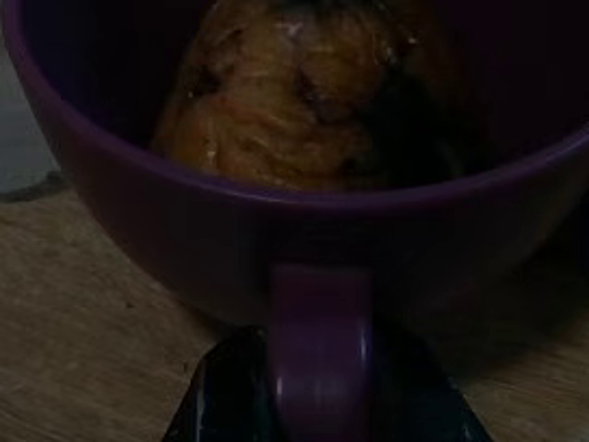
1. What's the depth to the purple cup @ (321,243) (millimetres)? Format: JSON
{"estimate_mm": 99}
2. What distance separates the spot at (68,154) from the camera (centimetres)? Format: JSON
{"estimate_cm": 11.4}
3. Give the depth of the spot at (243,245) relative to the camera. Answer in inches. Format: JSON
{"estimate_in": 4.0}
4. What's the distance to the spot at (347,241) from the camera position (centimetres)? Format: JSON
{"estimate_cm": 9.8}
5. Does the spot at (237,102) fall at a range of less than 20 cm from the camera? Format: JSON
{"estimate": true}
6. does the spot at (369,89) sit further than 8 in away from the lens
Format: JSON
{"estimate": false}
